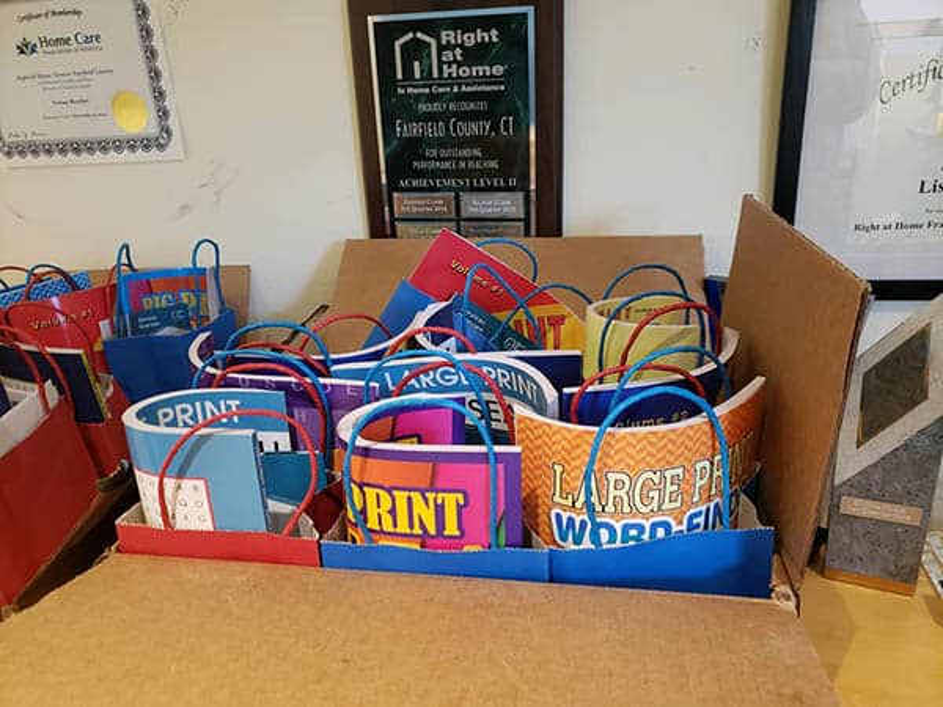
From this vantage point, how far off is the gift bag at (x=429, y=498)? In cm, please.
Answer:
54.0
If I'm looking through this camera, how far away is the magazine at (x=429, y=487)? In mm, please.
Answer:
539
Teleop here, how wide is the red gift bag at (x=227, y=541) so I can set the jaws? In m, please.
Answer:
0.118
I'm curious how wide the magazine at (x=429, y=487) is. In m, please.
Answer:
0.110
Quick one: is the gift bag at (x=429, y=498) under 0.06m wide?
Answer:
no
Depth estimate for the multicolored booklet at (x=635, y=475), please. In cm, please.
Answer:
53.2
